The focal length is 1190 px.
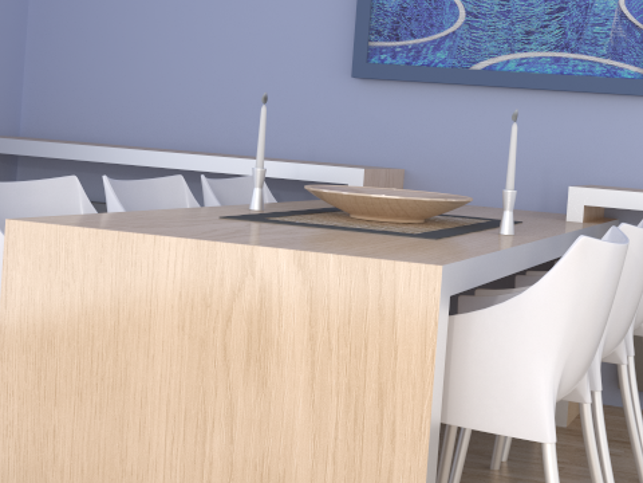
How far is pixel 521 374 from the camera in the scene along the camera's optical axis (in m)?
2.43

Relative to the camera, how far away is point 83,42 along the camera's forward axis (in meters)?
5.34

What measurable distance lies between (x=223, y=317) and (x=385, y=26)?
248cm

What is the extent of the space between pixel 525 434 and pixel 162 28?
3243 millimetres

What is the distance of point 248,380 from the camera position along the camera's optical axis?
98.2 inches

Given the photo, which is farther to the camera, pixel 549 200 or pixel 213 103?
pixel 213 103

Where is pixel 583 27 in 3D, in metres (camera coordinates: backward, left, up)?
(-4.42, -0.99, 0.81)

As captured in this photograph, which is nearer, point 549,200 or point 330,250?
point 330,250

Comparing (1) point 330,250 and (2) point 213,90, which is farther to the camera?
(2) point 213,90

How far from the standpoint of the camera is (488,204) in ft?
15.3

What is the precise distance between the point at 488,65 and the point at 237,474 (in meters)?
2.50

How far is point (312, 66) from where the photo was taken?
4.93 m

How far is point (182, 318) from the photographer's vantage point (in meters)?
2.54

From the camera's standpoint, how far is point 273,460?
2.48 metres

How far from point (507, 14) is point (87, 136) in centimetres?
197

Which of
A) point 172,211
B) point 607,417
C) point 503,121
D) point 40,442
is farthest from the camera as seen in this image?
point 503,121

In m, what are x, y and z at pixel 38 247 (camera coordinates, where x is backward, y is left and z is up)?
(-2.67, 0.61, -0.01)

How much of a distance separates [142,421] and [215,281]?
34 centimetres

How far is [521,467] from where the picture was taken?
359 cm

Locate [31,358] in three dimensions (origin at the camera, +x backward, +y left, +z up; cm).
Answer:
(-269, 62, -25)

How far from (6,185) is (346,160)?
1964mm

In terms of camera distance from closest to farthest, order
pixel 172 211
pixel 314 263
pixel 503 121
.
1. pixel 314 263
2. pixel 172 211
3. pixel 503 121

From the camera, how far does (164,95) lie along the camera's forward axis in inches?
205
